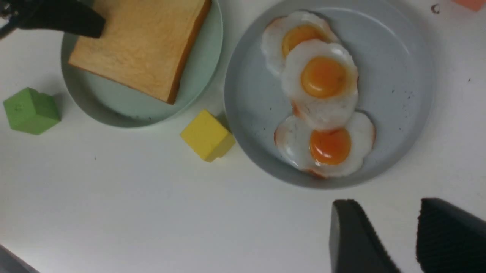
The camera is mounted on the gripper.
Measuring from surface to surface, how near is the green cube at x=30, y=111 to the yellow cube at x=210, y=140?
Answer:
15.8 centimeters
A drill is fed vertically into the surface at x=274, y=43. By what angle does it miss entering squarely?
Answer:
8°
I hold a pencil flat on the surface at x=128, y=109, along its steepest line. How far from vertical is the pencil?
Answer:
88°
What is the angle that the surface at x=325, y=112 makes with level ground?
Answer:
15°
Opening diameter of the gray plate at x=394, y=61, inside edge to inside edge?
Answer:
18.4 centimeters
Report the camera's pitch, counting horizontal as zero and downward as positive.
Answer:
73°
